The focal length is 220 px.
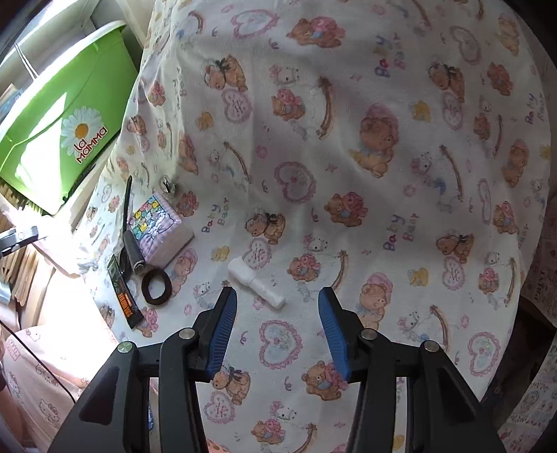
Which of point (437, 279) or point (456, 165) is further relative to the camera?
point (437, 279)

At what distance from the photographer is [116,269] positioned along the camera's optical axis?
197 mm

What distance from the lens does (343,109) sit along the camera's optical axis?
0.354ft

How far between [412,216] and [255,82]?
14.3 cm

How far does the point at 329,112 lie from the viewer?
0.11 m

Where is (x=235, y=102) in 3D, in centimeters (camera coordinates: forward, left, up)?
(13.7, 3.1, 9.0)

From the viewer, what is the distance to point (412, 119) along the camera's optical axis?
0.10 metres

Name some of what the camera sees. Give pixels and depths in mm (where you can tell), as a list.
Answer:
- black comb [127, 206]: 200 mm
- pink tissue pack [160, 231]: 179 mm
- small bell [167, 185]: 226 mm
- dark hair tie [156, 284]
- dark wrapper [123, 299]: 177 mm
- small rolled white paper [255, 281]: 165 mm

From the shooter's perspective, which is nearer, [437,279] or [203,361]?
[203,361]

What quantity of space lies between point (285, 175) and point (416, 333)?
15.5 cm

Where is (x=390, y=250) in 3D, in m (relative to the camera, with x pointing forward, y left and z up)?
(0.155, -0.088, -0.018)

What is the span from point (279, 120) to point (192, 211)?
0.456ft

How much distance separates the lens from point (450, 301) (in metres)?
0.12

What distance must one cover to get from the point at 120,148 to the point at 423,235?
370 millimetres

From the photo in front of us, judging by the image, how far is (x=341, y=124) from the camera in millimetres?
116

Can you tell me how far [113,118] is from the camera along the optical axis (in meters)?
0.36

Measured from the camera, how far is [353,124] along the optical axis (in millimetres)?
112
